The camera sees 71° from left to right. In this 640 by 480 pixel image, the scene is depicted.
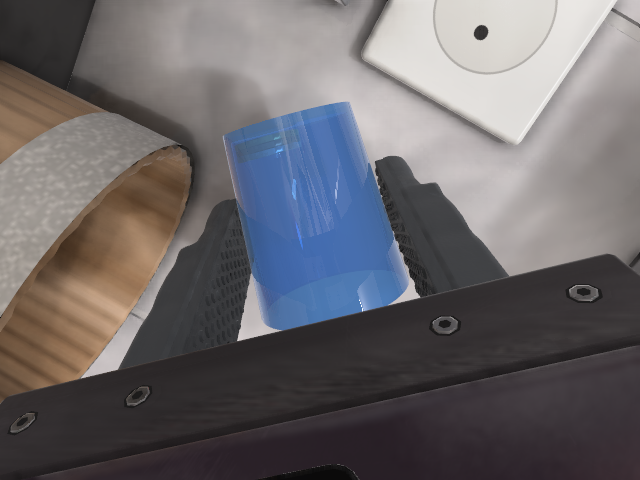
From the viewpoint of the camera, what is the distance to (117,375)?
0.259 feet

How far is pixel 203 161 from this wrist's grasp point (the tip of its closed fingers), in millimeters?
79

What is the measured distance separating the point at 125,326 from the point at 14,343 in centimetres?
6.2

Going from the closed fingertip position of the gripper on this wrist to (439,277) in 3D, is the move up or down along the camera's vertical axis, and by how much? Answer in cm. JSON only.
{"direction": "down", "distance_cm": 2.3}

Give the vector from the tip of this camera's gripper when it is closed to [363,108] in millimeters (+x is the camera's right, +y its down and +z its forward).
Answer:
(24, -49, 30)

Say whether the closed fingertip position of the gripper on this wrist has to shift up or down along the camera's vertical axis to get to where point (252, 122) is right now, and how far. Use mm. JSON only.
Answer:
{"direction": "up", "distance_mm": 44}

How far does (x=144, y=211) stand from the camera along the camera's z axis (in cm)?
23.6

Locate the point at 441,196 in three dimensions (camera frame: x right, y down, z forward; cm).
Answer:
(3.6, -1.3, 13.2)

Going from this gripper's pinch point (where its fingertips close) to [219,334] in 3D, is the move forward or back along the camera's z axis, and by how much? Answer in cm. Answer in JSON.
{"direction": "back", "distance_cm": 6.2}

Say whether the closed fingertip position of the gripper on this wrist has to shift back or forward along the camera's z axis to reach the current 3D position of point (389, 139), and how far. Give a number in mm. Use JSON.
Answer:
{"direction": "forward", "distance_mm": 32}

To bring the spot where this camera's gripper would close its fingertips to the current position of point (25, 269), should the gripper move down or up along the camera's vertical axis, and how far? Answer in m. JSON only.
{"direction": "down", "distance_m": 0.023}

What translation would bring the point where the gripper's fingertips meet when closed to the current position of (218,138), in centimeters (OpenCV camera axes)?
(-4.9, -3.7, 4.2)

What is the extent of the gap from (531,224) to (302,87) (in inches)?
5.17

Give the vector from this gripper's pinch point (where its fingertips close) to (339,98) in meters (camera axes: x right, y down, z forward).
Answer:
(0.012, -0.054, 0.030)

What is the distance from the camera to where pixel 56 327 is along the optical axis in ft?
0.739

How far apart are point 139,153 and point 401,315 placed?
12.1 cm

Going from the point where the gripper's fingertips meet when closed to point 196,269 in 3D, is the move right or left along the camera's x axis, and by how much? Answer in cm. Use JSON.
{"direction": "left", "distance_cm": 3.4}

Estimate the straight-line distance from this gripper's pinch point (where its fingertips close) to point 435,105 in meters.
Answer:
0.080

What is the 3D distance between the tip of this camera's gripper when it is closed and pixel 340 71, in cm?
7.2

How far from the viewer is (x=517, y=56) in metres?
0.192
